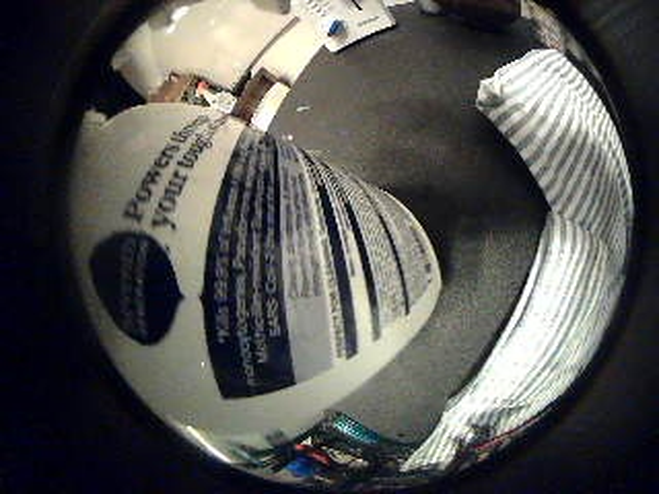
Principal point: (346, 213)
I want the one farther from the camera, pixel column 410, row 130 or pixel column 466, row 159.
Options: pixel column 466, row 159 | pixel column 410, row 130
pixel column 410, row 130
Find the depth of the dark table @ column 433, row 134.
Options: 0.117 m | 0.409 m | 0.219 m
0.117 m
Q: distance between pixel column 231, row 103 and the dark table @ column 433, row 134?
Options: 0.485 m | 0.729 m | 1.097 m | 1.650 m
1.097 m
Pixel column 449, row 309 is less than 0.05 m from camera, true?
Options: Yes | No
No
